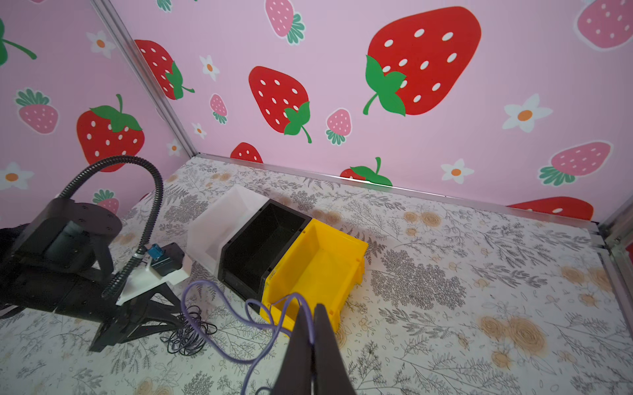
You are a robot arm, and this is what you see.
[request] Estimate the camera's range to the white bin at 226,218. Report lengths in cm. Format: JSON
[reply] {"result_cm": 55.8}
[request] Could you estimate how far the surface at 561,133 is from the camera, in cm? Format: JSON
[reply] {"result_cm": 37.3}
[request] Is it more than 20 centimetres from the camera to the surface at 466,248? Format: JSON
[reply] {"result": true}
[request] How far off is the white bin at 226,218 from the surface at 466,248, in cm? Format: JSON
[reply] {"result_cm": 53.2}
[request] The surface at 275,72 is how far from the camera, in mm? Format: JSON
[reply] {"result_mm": 544}
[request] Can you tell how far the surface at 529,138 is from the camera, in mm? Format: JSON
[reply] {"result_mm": 398}
